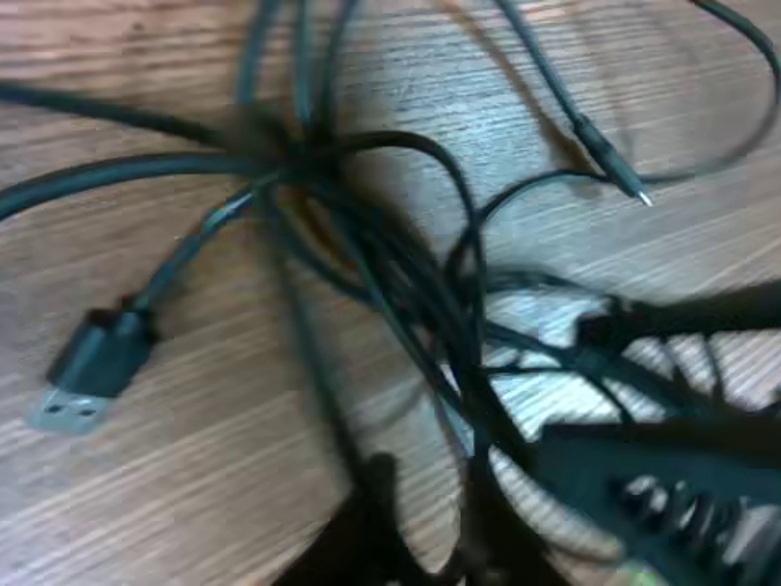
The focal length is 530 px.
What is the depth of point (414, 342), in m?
0.15
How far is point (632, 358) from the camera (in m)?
0.15
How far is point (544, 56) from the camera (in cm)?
16.6
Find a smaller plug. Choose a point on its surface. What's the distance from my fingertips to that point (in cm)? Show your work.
Where the fingertips would meet: at (430, 481), depth ≈ 9.5 cm
Smaller plug: at (103, 357), depth ≈ 11.0 cm
Ahead = object depth - fingertip depth = 11.0 - 9.5 = 1.5 cm
Right of the fingertips ≈ -6.9 cm
Down from the fingertips ≈ -2.1 cm
Distance = sqrt(ahead^2 + right^2 + down^2) = sqrt(1.5^2 + (-6.9)^2 + (-2.1)^2) = 7.4 cm
